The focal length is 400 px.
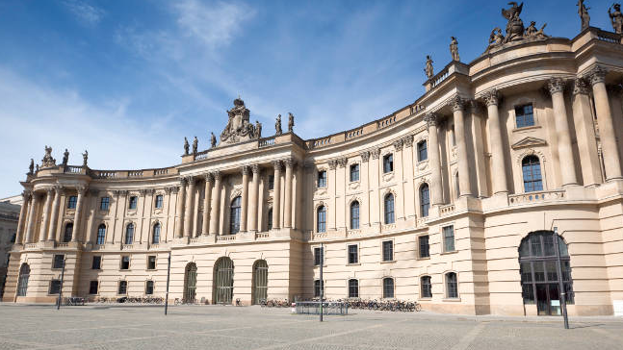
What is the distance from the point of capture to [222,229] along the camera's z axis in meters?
46.0

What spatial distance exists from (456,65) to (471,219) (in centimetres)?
1185

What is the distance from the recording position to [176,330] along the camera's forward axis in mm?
17561

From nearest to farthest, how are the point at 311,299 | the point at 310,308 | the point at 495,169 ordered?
the point at 495,169
the point at 310,308
the point at 311,299

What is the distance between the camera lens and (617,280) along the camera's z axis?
22.2 m

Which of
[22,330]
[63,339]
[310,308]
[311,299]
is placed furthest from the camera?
[311,299]

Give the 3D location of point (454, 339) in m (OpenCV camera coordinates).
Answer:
(5.07, 5.82, 13.42)

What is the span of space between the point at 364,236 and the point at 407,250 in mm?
5126

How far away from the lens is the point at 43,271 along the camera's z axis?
52593 mm

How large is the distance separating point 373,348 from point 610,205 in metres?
20.5

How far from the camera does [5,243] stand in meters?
73.4

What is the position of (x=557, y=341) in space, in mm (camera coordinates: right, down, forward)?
(8206, 5577, 12497)

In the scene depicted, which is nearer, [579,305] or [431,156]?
[579,305]

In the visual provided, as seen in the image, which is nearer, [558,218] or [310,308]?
[558,218]

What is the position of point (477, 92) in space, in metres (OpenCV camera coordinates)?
(12.56, -6.21, 29.45)

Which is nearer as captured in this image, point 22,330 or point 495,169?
point 22,330

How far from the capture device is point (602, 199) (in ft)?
77.5

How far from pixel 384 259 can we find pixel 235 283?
53.6 feet

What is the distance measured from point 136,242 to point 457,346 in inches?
2011

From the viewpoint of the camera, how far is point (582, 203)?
2372 centimetres

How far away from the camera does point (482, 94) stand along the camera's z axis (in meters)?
28.6

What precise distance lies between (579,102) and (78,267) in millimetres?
58776

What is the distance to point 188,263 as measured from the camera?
45974 millimetres
